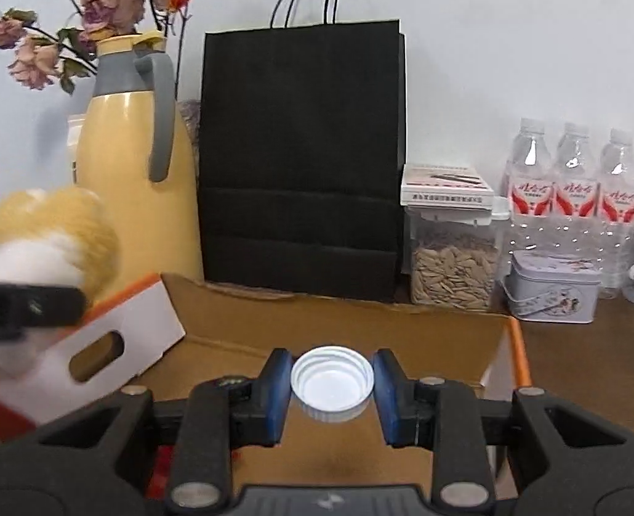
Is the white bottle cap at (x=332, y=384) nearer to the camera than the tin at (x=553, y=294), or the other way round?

white bottle cap

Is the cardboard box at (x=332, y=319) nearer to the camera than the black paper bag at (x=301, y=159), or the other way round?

cardboard box

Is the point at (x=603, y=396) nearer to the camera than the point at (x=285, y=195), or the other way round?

point at (x=603, y=396)

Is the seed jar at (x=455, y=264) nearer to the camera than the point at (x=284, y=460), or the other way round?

point at (x=284, y=460)

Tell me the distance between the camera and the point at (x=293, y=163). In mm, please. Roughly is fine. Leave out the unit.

534

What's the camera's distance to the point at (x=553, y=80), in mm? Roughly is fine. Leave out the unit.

515

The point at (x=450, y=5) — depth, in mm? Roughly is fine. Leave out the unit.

523

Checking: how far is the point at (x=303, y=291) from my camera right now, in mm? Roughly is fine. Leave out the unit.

568

